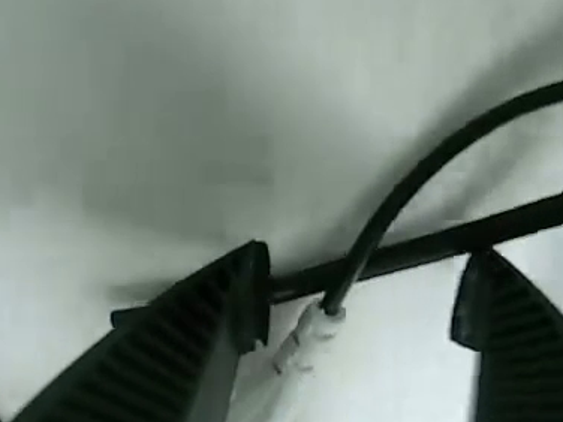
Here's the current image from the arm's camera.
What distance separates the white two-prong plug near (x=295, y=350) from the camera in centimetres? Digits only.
14
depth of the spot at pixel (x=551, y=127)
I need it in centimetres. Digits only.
12
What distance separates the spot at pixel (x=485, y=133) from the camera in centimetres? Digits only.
11
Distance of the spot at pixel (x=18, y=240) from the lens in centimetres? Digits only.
13
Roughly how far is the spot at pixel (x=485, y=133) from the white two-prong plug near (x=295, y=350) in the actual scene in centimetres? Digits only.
6
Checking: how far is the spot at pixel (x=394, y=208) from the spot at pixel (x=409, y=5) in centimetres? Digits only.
4
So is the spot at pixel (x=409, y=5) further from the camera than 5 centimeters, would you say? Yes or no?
yes
